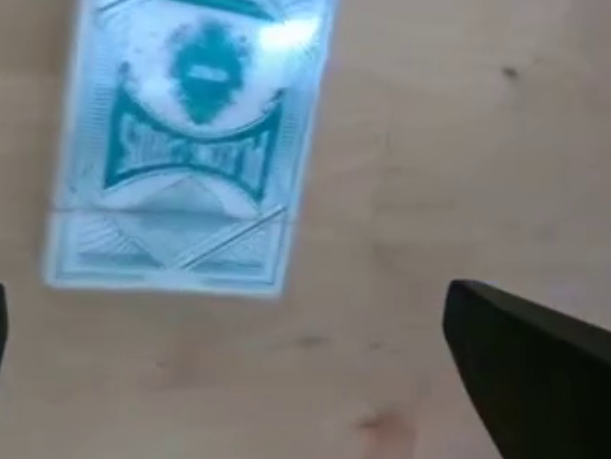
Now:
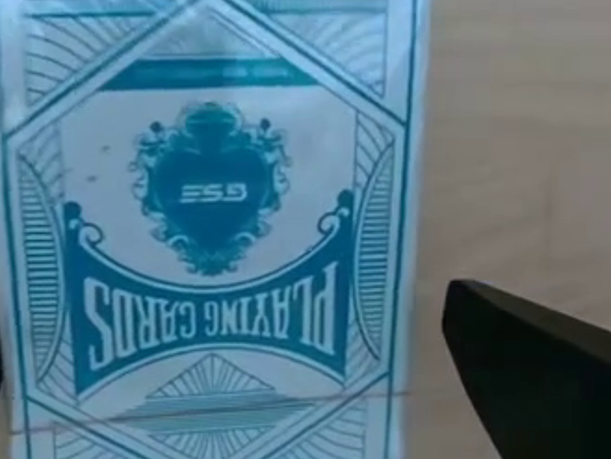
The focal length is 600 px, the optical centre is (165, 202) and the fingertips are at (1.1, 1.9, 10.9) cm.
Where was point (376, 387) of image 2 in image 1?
[277, 216]
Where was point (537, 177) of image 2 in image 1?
[380, 115]
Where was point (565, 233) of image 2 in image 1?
[392, 153]
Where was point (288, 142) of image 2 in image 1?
[252, 52]
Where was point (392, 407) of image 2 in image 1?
[285, 231]
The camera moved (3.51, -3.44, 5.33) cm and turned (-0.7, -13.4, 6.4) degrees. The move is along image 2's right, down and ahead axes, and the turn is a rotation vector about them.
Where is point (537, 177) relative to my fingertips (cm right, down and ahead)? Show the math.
Same point in image 1: (380, 115)
Lens distortion: small
Without the rotation = (380, 115) rotated by (0.7, 13.4, -6.4) degrees = (543, 62)
Disparity in y = 62 − 177 = -115 px
Pixels from centre = 62 − 202 = -140 px
Depth = (focal length × move down − pixels from centre × move ahead) ÷ disparity = (600 × (-3.44) − (-140) × 5.33) ÷ (-115) = (-2064 − (-746.2)) ÷ (-115) = -1317.8 ÷ (-115) = 11.5 cm
Right of the camera = (x − centre x) × depth ÷ focal length = (537 − 165) × 11.5 ÷ 600 = 7.1 cm
Down from the camera = (y − centre y) × depth ÷ focal length = (177 − 202) × 11.5 ÷ 600 = -0.5 cm
Offset = (right, down, depth) − fingertips = (7.1, -0.5, 11.5) − (1.1, 1.9, 10.9) = (6.0, -2.4, 0.6) cm
Between the fingers? no
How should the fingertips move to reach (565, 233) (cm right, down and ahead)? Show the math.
Same point in image 1: (392, 153)
Lens distortion: small
Without the rotation = (392, 153) rotated by (0.7, 13.4, -6.4) degrees = (563, 102)
Disparity in y = 102 − 233 = -131 px
Pixels from centre = 102 − 202 = -100 px
Depth = (focal length × move down − pixels from centre × move ahead) ÷ disparity = (600 × (-3.44) − (-100) × 5.33) ÷ (-131) = (-2064 − (-533)) ÷ (-131) = -1531 ÷ (-131) = 11.7 cm
Right of the camera = (x − centre x) × depth ÷ focal length = (565 − 165) × 11.7 ÷ 600 = 7.8 cm
Down from the camera = (y − centre y) × depth ÷ focal length = (233 − 202) × 11.7 ÷ 600 = 0.6 cm
Offset = (right, down, depth) − fingertips = (7.8, 0.6, 11.7) − (1.1, 1.9, 10.9) = (6.7, -1.3, 0.8) cm
Between the fingers? no
